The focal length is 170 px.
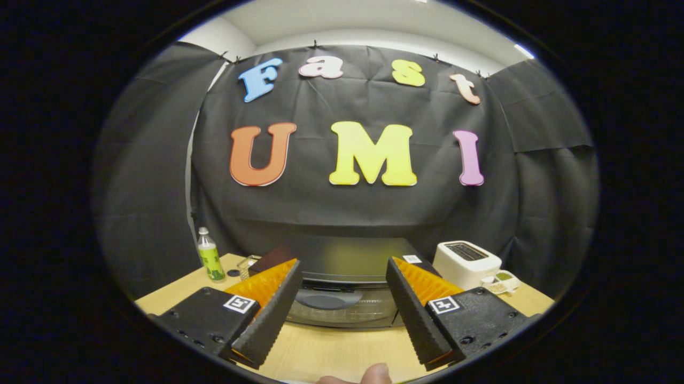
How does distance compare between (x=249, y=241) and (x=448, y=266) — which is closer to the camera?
(x=448, y=266)

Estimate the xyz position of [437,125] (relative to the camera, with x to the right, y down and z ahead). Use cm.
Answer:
(43.0, -37.7, 66.4)

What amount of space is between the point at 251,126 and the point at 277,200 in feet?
1.374

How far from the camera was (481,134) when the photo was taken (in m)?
0.625

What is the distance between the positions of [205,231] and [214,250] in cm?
7.0

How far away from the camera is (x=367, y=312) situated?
0.236 meters

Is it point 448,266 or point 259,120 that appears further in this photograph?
point 259,120

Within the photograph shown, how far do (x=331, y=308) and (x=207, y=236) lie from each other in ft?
1.373

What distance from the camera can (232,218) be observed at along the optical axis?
1.981 feet

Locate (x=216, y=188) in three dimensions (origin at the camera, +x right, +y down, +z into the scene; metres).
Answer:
(-0.578, -0.033, 0.599)

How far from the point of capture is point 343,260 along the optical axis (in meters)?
0.307

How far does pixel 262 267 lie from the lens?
247 millimetres

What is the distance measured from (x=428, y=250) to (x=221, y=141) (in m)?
1.091

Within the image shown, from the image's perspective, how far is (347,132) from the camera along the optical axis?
2.200ft

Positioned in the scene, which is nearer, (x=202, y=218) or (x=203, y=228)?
(x=203, y=228)

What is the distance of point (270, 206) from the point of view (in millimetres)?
619

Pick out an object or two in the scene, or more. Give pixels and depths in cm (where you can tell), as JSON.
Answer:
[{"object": "green label", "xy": [209, 255], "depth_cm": 34.1}, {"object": "white toaster", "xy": [466, 262], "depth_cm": 29.6}, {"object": "person", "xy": [377, 373]}, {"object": "small clear container", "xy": [247, 265]}, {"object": "toaster oven", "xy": [345, 277], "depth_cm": 24.4}]

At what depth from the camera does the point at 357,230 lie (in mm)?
621
